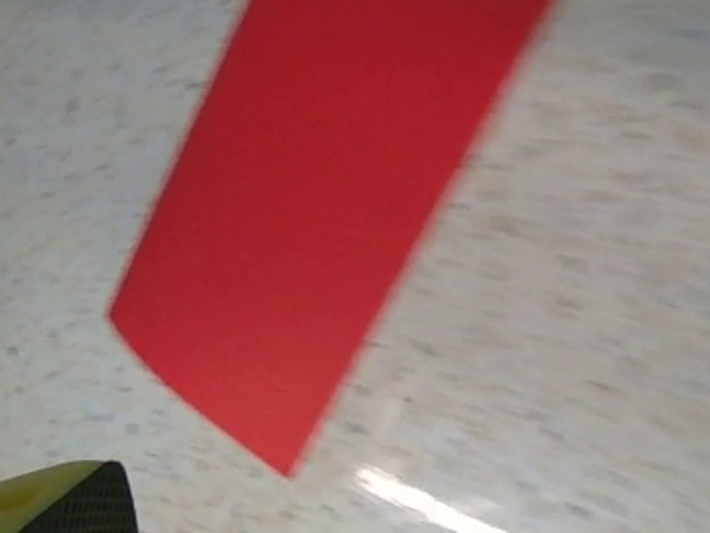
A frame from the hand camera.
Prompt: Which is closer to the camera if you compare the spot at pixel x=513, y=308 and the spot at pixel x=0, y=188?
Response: the spot at pixel x=513, y=308

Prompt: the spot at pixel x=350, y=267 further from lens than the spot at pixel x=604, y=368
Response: yes

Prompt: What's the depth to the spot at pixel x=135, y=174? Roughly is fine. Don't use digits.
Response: twenty-nine centimetres

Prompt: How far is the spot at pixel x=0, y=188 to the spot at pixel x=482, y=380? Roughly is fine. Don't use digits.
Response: twenty-three centimetres

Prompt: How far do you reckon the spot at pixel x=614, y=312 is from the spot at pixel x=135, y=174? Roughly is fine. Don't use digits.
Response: eighteen centimetres

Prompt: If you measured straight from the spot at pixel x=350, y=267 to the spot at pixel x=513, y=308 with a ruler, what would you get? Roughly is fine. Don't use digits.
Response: five centimetres

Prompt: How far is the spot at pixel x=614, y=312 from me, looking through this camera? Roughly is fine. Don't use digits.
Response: twenty centimetres

